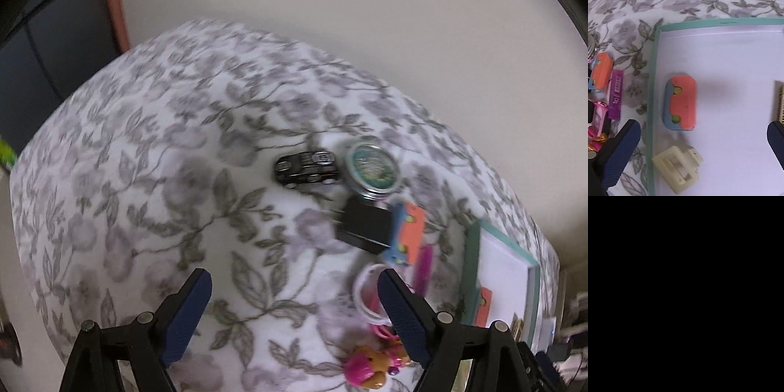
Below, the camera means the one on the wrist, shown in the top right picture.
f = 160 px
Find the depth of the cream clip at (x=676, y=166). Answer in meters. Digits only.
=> 0.159
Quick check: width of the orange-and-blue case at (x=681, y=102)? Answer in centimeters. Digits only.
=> 4.2
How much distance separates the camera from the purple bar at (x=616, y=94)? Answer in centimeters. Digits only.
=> 21.9
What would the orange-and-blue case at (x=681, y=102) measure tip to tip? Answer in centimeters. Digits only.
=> 7.1
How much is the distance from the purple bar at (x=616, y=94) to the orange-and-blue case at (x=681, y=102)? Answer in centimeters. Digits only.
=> 10.7
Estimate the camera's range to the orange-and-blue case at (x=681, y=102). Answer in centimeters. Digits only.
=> 19.6
